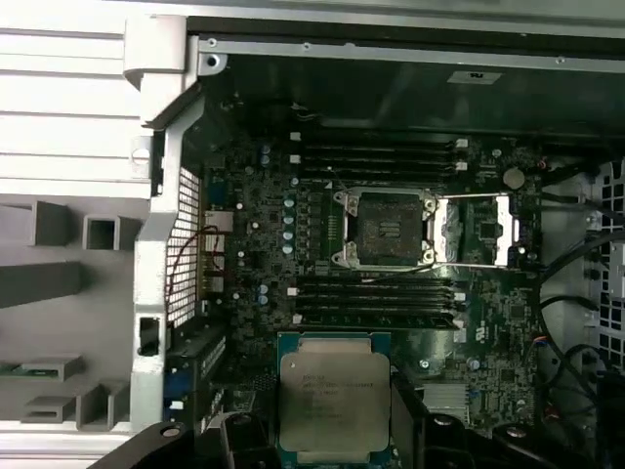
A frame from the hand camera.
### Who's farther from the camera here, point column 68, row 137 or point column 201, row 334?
point column 68, row 137

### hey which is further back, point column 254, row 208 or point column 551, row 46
point column 254, row 208

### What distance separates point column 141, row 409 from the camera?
~195 mm

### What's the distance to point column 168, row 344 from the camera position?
~206 mm

